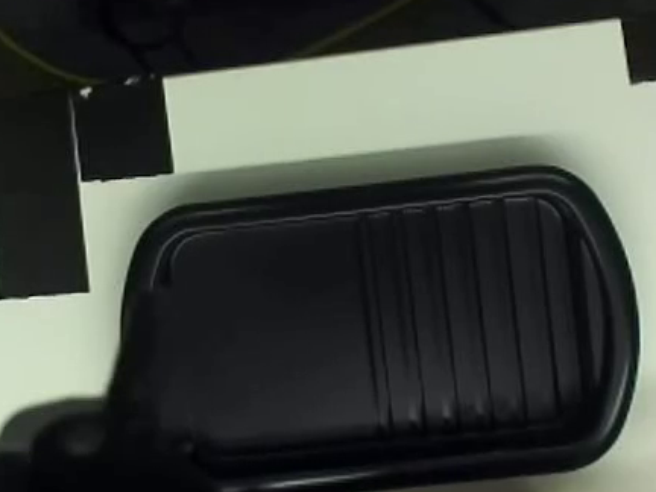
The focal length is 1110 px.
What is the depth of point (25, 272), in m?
0.598
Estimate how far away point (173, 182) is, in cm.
59.2
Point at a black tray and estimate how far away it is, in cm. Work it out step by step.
Pixel: (391, 345)
Opposite edges: (357, 189), (387, 487)
Size in the image = √((387 - 357)² + (487 - 189)²) = 300 px
True size ≈ 15.0 cm
Depth = focal length · true size / size in the image = 1110 · 15.0 / 300 = 55.5 cm
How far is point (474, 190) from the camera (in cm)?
56.0
